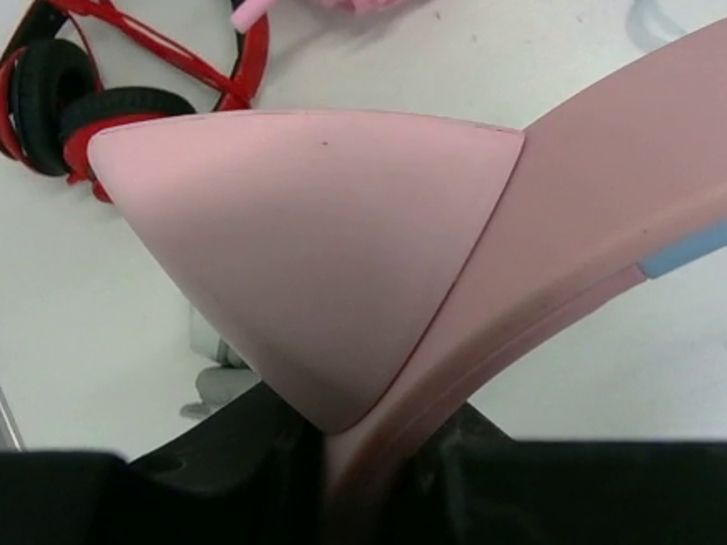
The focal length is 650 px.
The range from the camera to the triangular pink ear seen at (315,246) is 3.5 in.
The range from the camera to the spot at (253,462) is 2.8 in.
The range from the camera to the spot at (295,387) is 3.5 in.
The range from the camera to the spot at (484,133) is 3.6 in.
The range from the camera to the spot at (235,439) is 3.3 in.
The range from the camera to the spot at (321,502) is 3.4 in.
